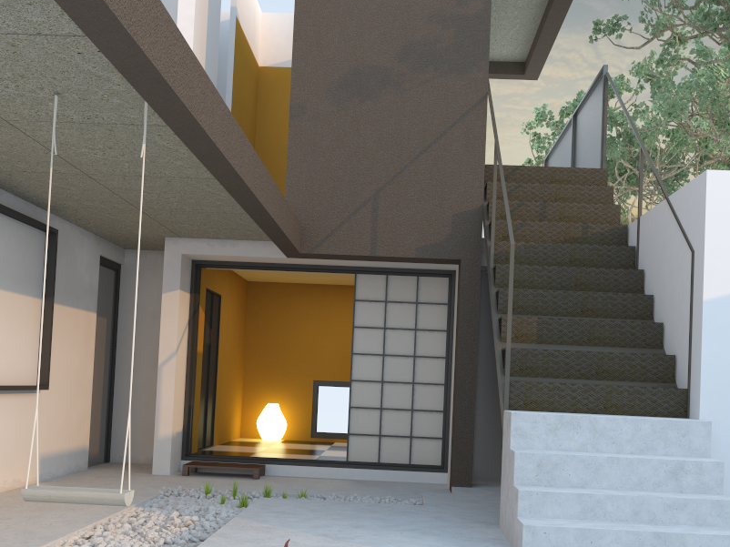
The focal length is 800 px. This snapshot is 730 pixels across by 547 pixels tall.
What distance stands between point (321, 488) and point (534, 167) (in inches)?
136

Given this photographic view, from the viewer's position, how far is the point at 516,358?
17.2ft

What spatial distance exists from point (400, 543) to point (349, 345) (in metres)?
6.29

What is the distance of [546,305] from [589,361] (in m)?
0.68

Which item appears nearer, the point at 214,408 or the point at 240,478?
the point at 240,478

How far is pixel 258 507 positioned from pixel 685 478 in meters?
2.69

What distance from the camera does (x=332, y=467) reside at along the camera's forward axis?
296 inches

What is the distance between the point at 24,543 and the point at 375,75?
4.88 meters

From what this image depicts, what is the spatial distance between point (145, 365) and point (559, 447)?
16.3ft

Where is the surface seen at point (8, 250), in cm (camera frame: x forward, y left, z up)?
(591, 258, 16)

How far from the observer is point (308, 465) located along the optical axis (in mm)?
7539

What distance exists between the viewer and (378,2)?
742 centimetres

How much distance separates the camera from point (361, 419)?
7684 millimetres

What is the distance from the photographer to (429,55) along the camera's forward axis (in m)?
7.33

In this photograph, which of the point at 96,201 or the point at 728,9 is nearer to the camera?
the point at 96,201

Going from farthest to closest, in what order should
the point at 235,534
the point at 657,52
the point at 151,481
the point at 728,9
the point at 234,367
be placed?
the point at 657,52 → the point at 234,367 → the point at 728,9 → the point at 151,481 → the point at 235,534

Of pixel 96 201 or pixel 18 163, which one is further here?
pixel 96 201

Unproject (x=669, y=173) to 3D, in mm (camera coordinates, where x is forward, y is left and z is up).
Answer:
(13481, -5054, 1651)

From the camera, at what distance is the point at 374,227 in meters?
7.14

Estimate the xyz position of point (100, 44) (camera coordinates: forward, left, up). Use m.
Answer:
(2.86, 0.90, 0.78)

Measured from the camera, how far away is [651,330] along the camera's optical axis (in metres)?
5.48

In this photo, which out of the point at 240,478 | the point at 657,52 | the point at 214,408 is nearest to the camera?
the point at 240,478

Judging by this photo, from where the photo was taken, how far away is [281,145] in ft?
35.7
